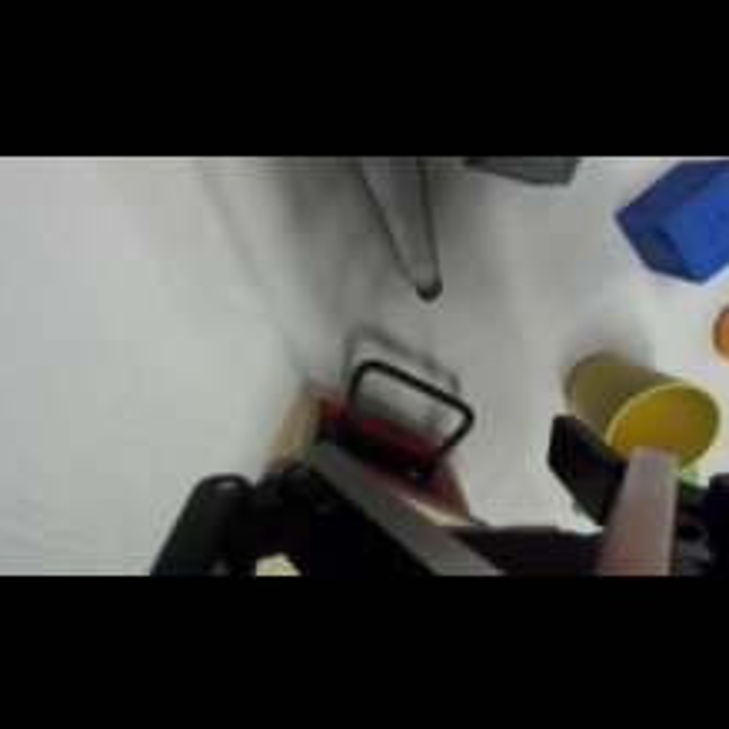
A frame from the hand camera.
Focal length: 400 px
please estimate depth for point x=527, y=427
A rough figure will do.
Answer:
About 381 millimeters from the camera.
At which pixel can you see the blue block, and how far away, in mm?
Answer:
x=697, y=218, 274 millimeters
Which is closer to the camera if you compare point x=277, y=238 and point x=271, y=487?
Answer:
I'd say point x=271, y=487.
